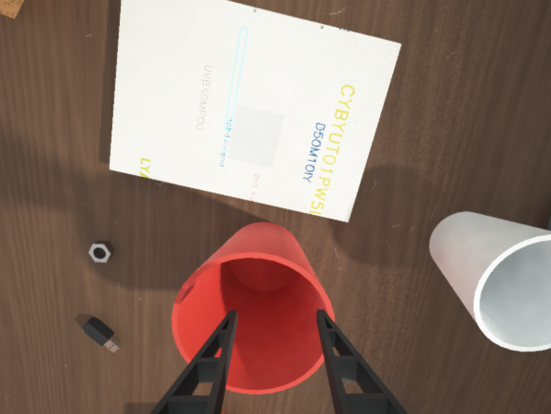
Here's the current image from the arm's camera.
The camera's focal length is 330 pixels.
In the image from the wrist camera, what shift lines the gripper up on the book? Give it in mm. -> 20 mm left / 113 mm up
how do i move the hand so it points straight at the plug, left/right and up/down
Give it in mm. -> 155 mm left / 80 mm down
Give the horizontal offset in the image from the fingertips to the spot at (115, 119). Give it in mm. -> 116 mm left
